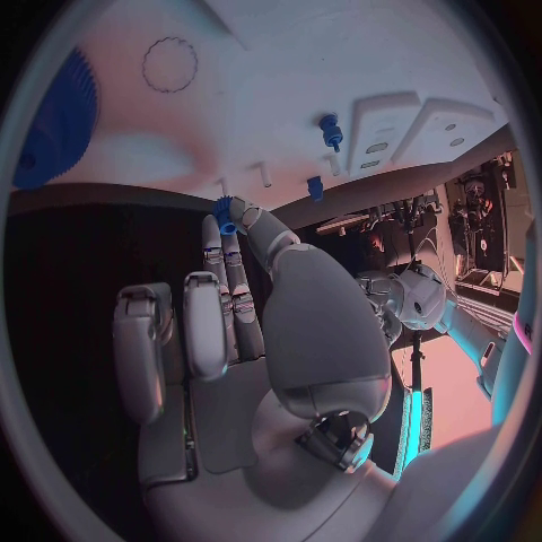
pixel (x=149, y=177) camera distance = 9 cm
pixel (x=314, y=189)-pixel (x=391, y=254) closer to camera = pixel (x=314, y=189)
pixel (x=289, y=184) camera distance = 19 cm
pixel (x=149, y=177)–pixel (x=391, y=254) distance = 169 cm
larger camera distance pixel (x=261, y=138) or pixel (x=254, y=103) = pixel (x=261, y=138)
camera-to-pixel (x=158, y=183) distance = 10 cm
